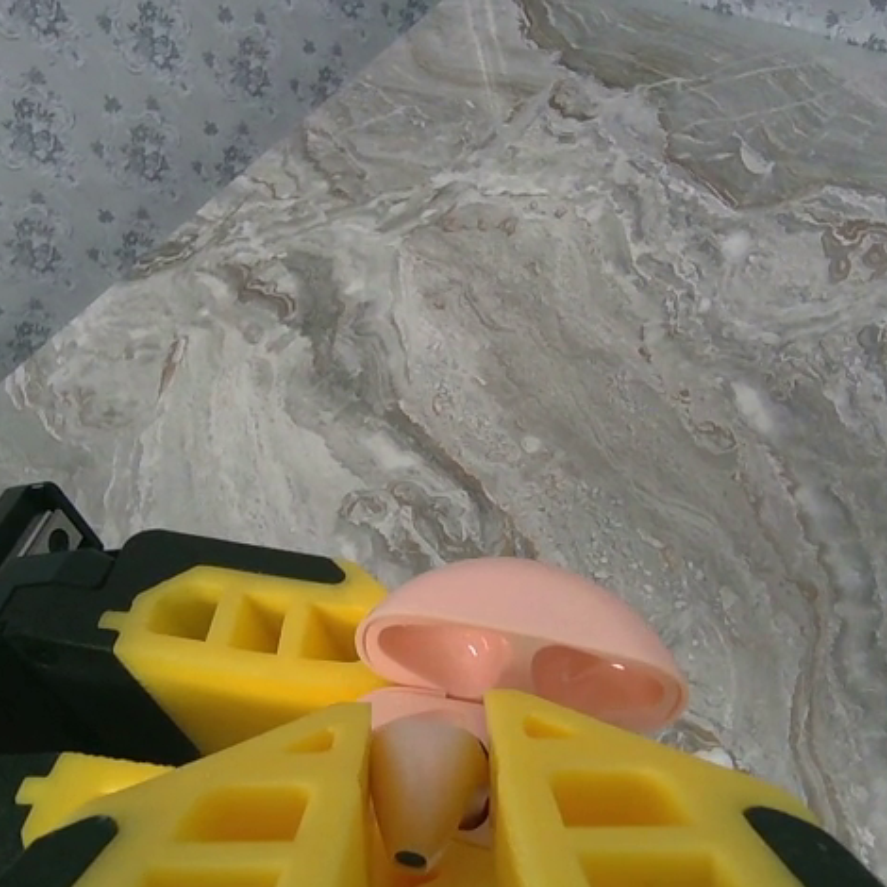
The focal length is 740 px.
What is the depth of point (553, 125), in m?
0.524
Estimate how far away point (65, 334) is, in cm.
56.3
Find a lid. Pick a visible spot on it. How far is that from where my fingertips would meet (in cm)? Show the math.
Where the fingertips would meet: pixel (428, 732), depth ≈ 9.4 cm
Lid: pixel (474, 627), depth ≈ 9.8 cm
Forward = object depth - fingertip depth = 9.8 - 9.4 = 0.4 cm
Right of the fingertips ≈ 0.6 cm
Down from the fingertips ≈ -1.2 cm
Distance = sqrt(forward^2 + right^2 + down^2) = sqrt(0.4^2 + 0.6^2 + (-1.2)^2) = 1.4 cm
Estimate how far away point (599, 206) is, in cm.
47.5
